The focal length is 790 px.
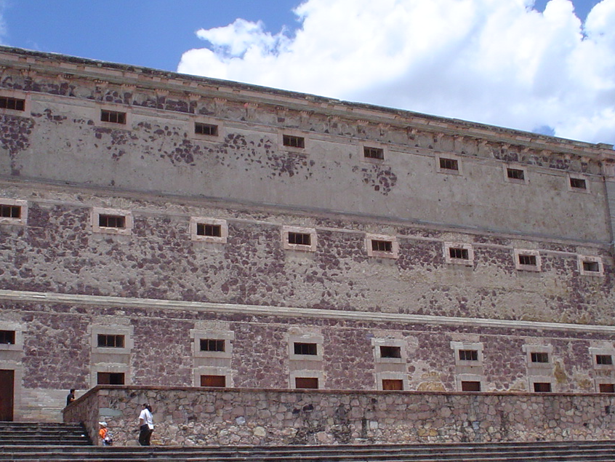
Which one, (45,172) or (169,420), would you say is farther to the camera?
(45,172)

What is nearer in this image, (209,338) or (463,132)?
(209,338)

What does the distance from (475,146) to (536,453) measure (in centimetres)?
1340

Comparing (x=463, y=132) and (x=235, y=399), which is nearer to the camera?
(x=235, y=399)

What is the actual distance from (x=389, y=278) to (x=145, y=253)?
714 cm

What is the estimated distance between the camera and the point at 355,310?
73.4 feet

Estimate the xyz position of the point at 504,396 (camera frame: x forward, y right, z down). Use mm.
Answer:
(16857, 4239, 3557)

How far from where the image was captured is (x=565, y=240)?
26.3 metres

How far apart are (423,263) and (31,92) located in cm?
1191

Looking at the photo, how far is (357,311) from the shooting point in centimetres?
2240

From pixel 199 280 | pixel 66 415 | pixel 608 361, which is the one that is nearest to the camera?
pixel 66 415

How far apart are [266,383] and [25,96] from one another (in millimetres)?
9610

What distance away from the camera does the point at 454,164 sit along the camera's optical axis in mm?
25559

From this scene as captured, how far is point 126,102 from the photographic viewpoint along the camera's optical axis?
2169cm

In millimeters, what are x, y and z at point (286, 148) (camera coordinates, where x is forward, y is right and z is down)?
(23262, -621, -2397)

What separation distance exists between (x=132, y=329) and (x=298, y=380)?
4572 millimetres

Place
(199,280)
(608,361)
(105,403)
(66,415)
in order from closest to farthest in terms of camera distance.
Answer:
(105,403) < (66,415) < (199,280) < (608,361)

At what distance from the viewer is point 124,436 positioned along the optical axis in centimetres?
1406

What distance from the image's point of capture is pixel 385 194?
24.1 meters

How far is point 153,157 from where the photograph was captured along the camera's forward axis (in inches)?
847

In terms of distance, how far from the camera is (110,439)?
13902 millimetres

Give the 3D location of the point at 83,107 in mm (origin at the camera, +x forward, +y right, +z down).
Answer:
(21169, -5880, -3240)

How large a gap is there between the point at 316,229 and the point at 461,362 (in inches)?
228
